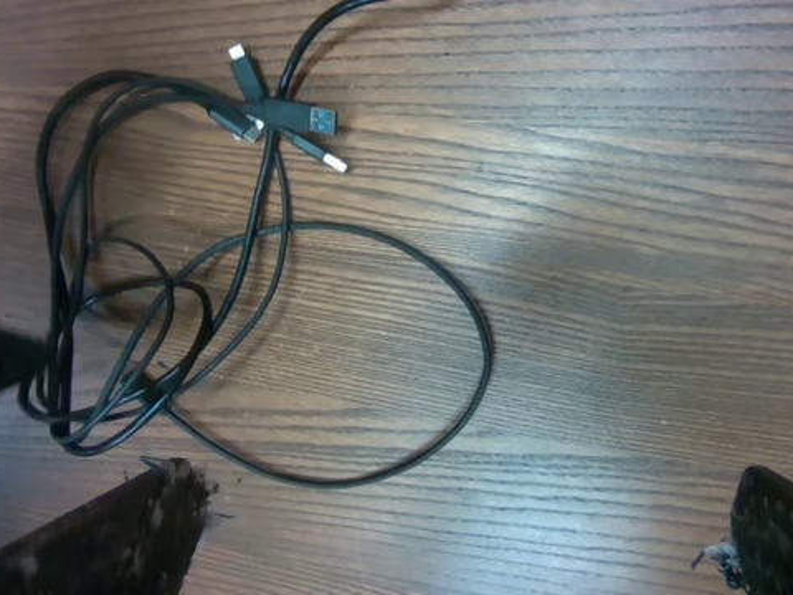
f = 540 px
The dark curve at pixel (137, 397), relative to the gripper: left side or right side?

From what I can see, left.

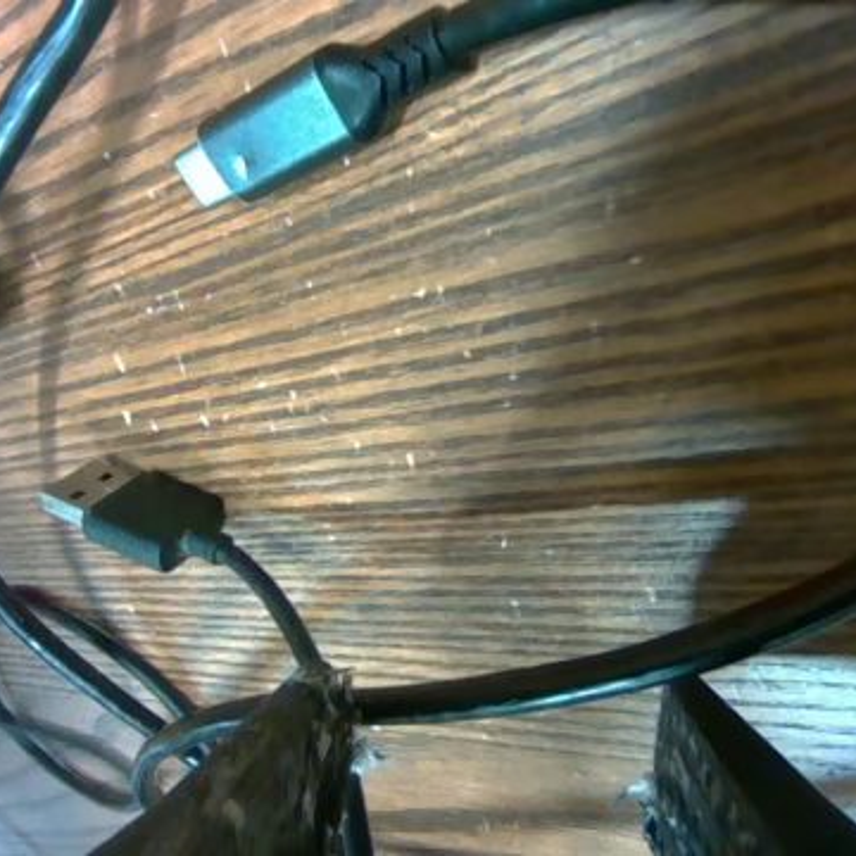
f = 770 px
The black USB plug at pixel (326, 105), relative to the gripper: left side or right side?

From what I can see, left.

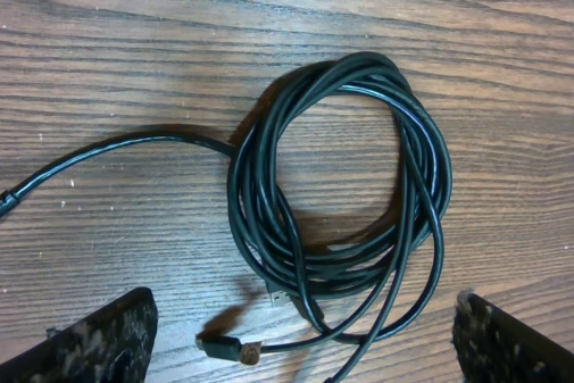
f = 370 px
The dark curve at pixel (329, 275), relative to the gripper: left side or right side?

From what I can see, right.

